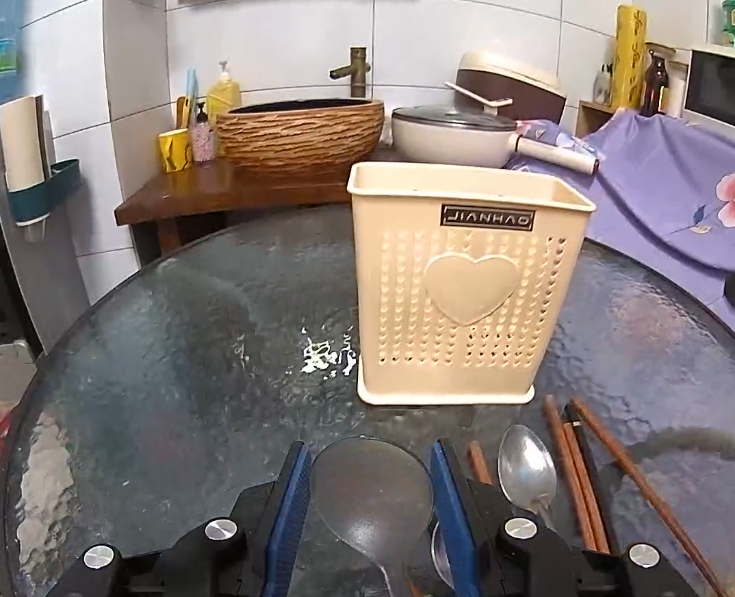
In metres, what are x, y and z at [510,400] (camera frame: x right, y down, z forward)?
(0.106, 0.074, 0.292)

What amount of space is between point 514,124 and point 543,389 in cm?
74.6

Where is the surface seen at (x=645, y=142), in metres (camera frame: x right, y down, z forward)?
(0.717, -0.428, 0.868)

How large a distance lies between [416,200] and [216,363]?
220 millimetres

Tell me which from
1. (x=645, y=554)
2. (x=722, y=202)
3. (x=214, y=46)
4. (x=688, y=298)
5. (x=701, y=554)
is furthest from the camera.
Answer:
(x=214, y=46)

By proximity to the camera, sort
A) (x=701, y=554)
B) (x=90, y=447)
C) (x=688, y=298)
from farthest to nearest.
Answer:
(x=688, y=298) → (x=90, y=447) → (x=701, y=554)

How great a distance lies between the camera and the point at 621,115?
0.96 m

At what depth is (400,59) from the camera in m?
1.08

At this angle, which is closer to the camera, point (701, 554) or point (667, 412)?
point (701, 554)

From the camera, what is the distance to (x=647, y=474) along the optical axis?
0.23m

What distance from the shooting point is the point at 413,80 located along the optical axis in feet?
3.67

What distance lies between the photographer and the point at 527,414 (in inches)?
11.25

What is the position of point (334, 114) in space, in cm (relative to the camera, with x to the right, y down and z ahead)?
(-6.3, -36.0, 76.4)

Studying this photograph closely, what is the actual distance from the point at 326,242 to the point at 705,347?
1.598 feet

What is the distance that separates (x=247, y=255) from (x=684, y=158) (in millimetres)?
978

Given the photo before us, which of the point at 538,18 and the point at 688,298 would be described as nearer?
the point at 688,298

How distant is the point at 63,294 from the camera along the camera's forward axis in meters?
0.78

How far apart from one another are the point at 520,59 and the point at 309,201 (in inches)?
34.07

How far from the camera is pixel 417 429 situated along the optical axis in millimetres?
276

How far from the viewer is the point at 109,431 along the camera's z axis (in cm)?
26.2

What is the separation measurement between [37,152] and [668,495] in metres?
0.94

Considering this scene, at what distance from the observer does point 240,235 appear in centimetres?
58.0

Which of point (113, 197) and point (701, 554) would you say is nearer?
point (701, 554)
